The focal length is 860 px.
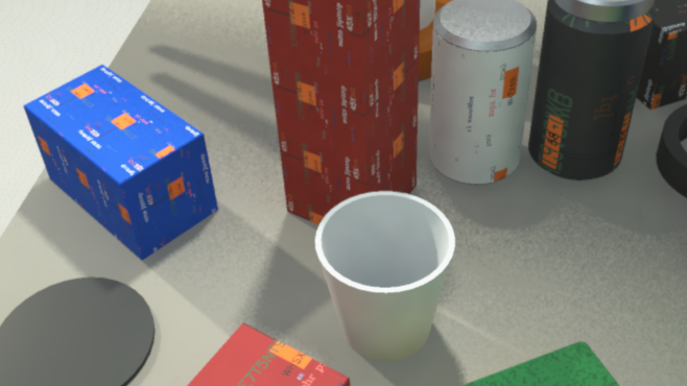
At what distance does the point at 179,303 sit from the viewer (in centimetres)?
55.4

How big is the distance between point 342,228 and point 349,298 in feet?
0.174

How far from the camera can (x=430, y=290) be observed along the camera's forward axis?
0.470 meters

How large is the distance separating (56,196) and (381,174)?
249 millimetres

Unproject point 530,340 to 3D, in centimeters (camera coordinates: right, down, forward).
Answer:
(11.2, 8.8, 52.3)

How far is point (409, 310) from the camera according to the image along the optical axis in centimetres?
47.4

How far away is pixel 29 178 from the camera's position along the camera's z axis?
191.9 cm

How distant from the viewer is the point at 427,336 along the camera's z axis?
52.3cm

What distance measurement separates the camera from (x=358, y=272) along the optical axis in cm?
53.6

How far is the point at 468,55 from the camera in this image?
546mm

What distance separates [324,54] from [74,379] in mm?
242

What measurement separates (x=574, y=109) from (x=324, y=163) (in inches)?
6.69

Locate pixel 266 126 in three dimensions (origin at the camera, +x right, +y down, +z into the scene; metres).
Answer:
(-0.061, -0.053, 0.683)

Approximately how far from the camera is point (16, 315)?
54.7 centimetres
